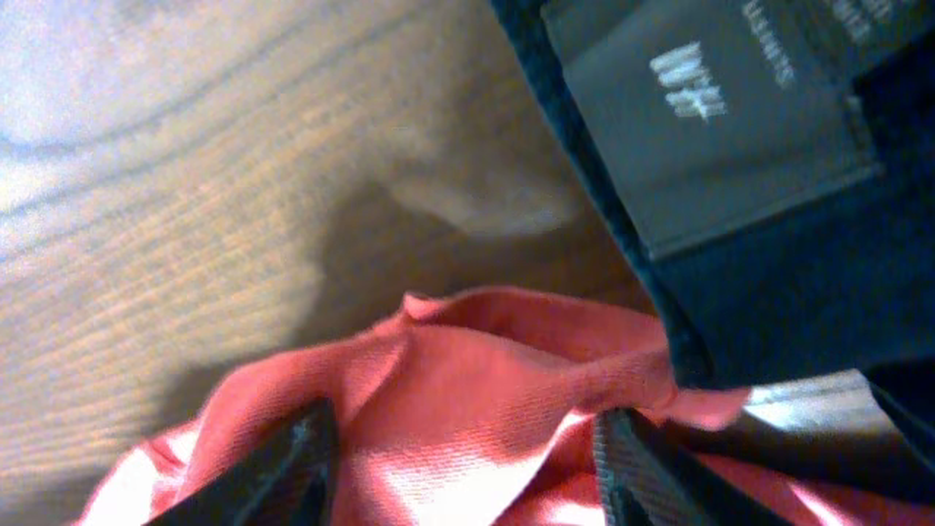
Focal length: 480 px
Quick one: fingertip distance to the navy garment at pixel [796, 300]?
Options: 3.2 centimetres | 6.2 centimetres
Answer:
6.2 centimetres
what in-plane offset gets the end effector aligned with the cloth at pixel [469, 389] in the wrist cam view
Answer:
Right 0.2 centimetres, up 0.3 centimetres.
